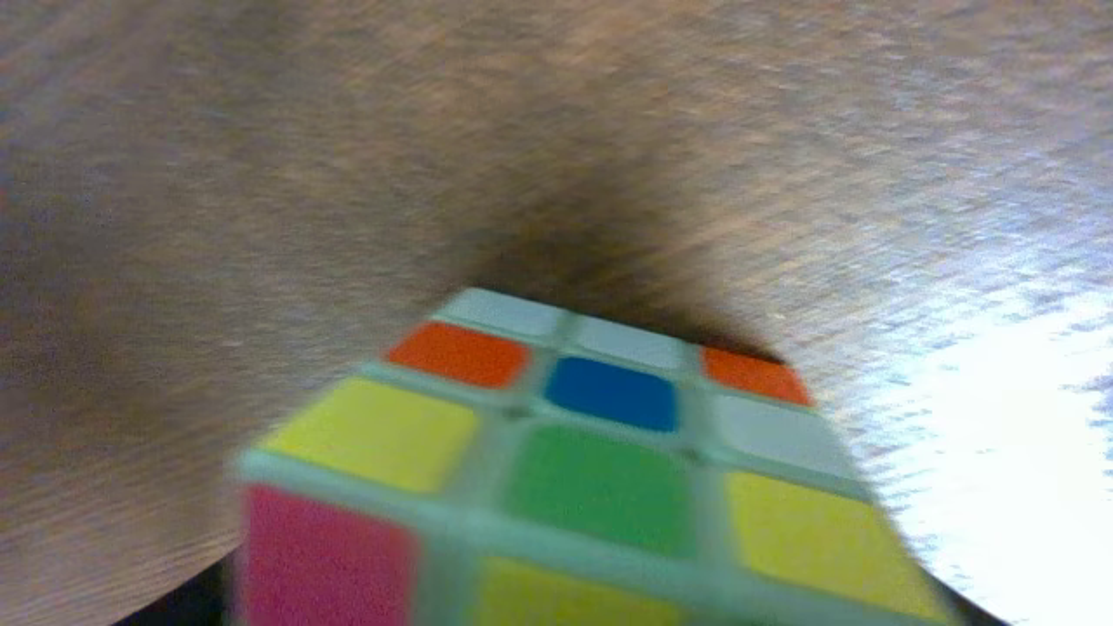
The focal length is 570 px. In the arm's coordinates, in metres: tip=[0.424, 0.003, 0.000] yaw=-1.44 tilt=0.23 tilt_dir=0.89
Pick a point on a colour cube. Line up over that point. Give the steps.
Colour cube: at (566, 468)
Where the gripper would land: (559, 484)
Offset right in the picture ≈ 0.008 m
Offset up in the picture ≈ 0.031 m
Picture right, in the arm's axes = (cos(yaw), sin(yaw)) = (cos(-1.44), sin(-1.44)) = (0.130, -0.991)
Picture up, in the arm's axes = (-sin(yaw), cos(yaw)) = (0.991, 0.130)
Move = offset right × picture right + offset up × picture up = 0.008 × (0.130, -0.991) + 0.031 × (0.991, 0.130) = (0.032, -0.004) m
Goal = tip + move = (0.424, 0.003) + (0.032, -0.004) = (0.456, -0.001) m
Distance to move = √(0.032² + (-0.004)²) = 0.032 m
Already lined up (within 0.02 m)? 0.032 ≥ 0.02, so no
